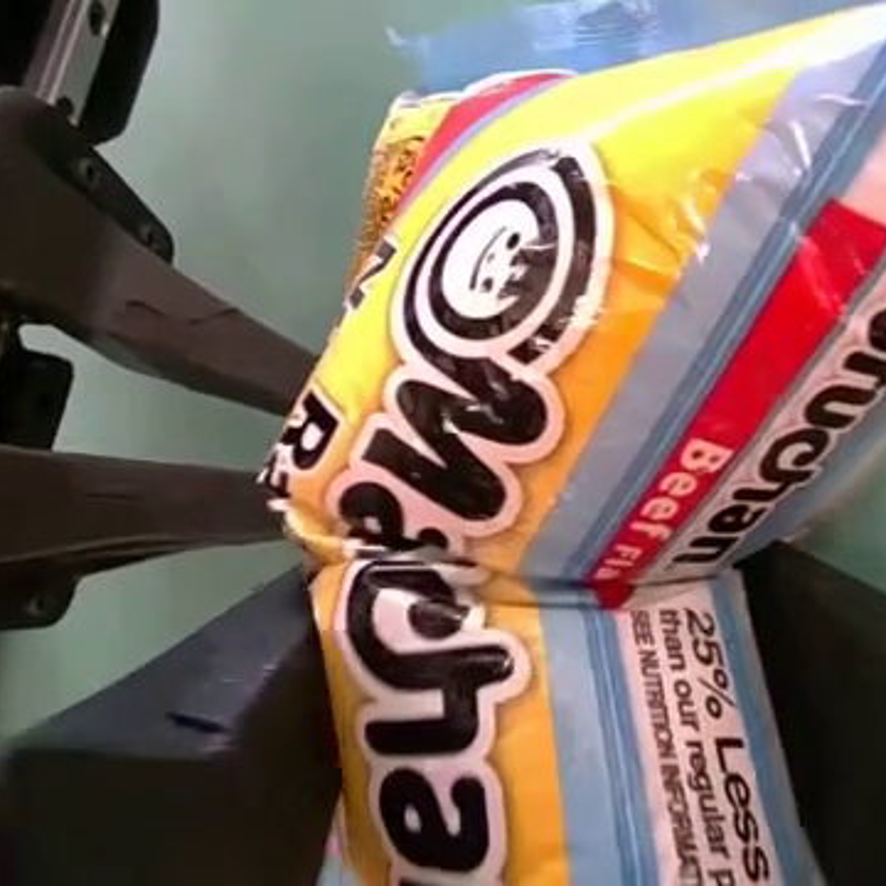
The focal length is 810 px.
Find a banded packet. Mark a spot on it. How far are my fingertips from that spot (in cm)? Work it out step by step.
Where the fingertips would meet: pixel (572, 579), depth ≈ 10.9 cm
Banded packet: pixel (557, 727), depth ≈ 7.1 cm
Ahead = object depth − fingertip depth = 7.1 − 10.9 = -3.8 cm
Right of the fingertips ≈ -0.5 cm
Down from the fingertips ≈ 0.7 cm
Total distance = √(ahead² + right² + down²) = √((-3.8)² + (-0.5)² + 0.7²) = 3.9 cm
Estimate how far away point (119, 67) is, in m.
0.155
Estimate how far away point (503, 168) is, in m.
0.073
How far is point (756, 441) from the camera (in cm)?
7.0
